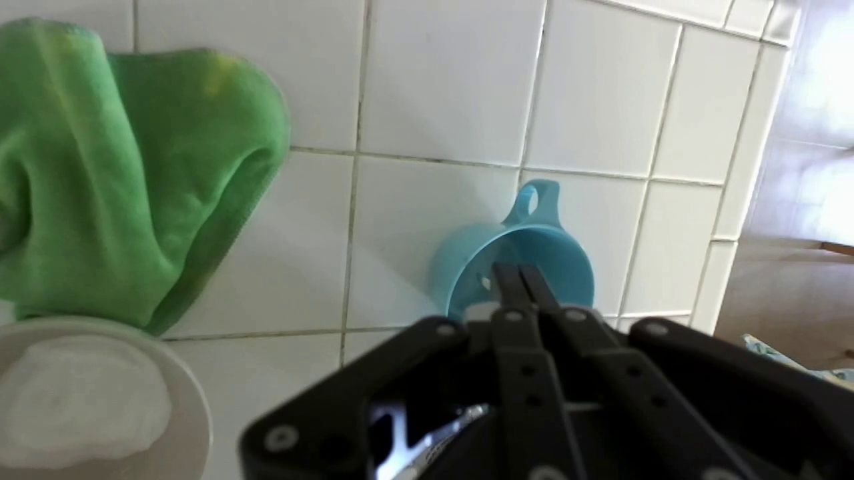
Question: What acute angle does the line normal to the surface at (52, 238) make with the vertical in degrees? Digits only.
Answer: 35

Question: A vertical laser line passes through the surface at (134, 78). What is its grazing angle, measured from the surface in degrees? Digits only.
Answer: 75

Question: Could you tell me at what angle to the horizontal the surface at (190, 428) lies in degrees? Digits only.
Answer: 20

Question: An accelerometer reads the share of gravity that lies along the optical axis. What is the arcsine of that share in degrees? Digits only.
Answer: 64

